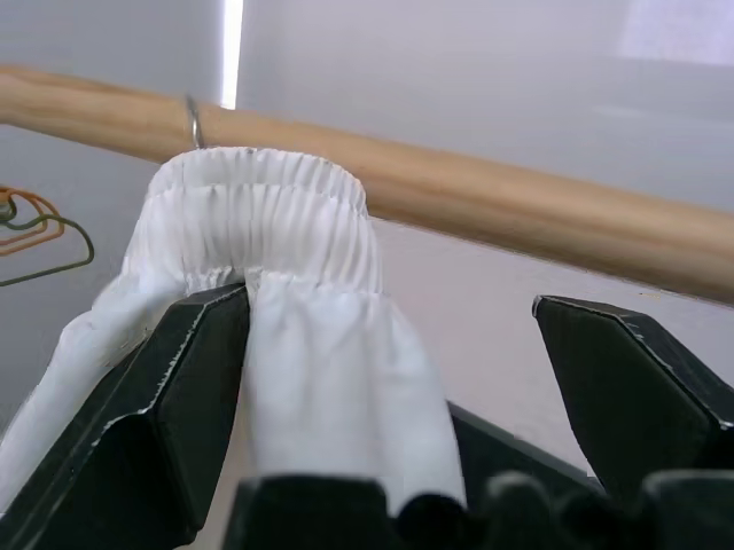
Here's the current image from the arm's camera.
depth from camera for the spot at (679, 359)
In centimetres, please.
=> Measured from the camera, the spot at (679, 359) is 6.8 centimetres away.
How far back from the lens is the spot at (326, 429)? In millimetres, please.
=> The depth of the spot at (326, 429) is 84 millimetres.
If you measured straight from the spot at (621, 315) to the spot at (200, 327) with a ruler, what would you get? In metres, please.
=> The spot at (621, 315) and the spot at (200, 327) are 0.071 metres apart.
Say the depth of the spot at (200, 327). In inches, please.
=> The z-distance from the camera to the spot at (200, 327) is 2.9 inches.
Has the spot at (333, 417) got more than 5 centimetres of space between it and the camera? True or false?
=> true
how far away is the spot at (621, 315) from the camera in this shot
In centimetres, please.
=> The camera is separated from the spot at (621, 315) by 7.7 centimetres.
